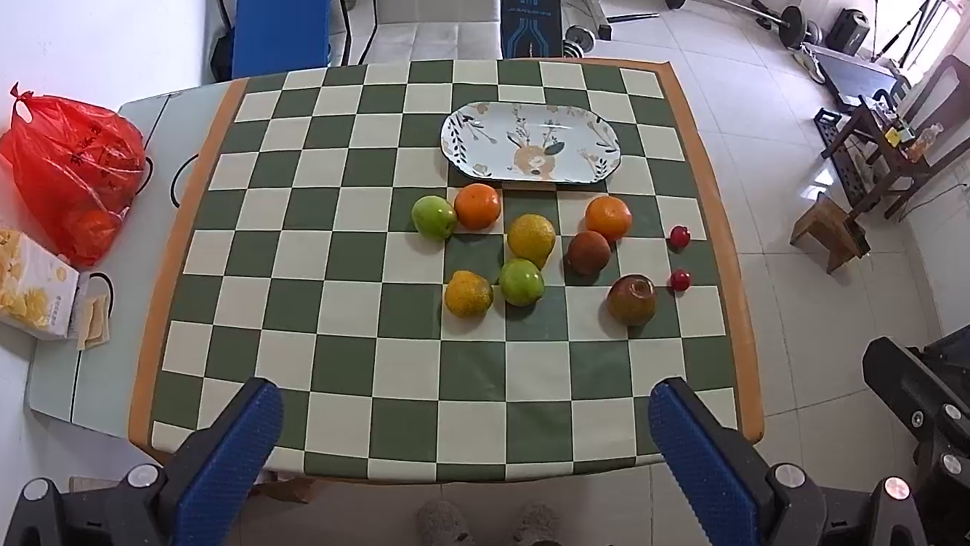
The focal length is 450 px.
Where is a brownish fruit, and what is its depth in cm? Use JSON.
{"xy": [588, 252], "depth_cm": 54.1}
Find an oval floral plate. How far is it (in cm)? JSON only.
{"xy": [530, 139], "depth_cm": 67.0}
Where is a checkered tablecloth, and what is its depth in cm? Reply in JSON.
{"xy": [344, 338], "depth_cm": 53.5}
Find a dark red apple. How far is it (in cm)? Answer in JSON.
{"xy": [632, 298], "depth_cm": 50.6}
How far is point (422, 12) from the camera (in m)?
1.265
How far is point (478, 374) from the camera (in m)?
0.516
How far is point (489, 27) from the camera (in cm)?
127.2
